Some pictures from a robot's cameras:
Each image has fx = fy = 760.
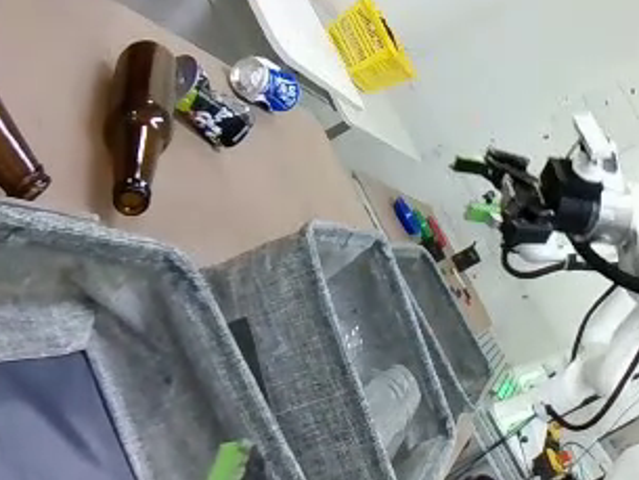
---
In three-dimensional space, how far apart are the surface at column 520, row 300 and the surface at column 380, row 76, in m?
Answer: Approximately 1.54 m.
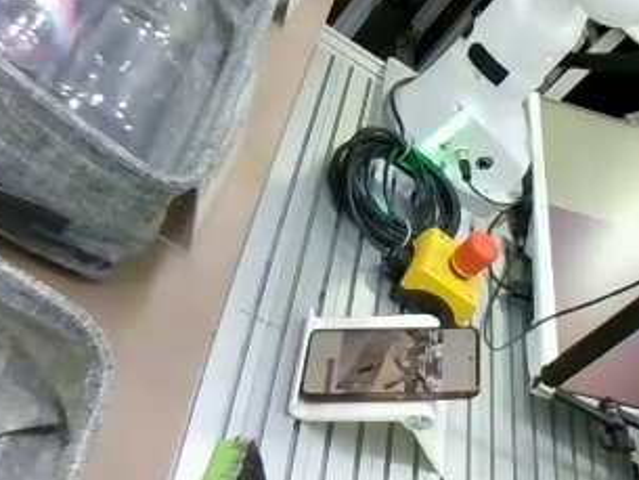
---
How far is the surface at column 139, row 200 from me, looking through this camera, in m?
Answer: Approximately 0.38 m.
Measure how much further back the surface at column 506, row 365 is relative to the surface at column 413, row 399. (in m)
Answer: Approximately 0.21 m.
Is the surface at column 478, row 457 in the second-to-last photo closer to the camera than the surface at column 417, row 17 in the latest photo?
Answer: Yes.
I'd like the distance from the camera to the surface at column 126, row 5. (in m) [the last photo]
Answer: Approximately 0.50 m.
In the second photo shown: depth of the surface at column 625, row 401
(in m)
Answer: Approximately 0.71 m.
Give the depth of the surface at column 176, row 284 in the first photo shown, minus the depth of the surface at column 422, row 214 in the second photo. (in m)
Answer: -0.42 m.
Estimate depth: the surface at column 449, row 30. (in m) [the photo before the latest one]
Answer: Approximately 3.37 m.
